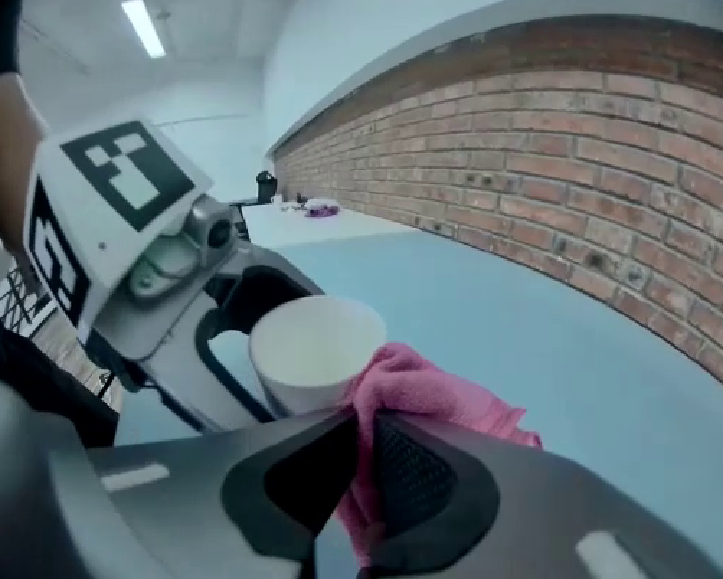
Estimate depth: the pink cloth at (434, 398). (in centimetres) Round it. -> about 9 cm
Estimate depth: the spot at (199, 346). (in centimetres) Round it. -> about 9 cm
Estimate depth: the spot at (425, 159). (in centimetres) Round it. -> about 71 cm
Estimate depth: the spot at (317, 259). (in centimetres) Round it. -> about 50 cm
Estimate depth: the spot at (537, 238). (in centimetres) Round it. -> about 45 cm
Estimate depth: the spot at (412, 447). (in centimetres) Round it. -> about 7 cm
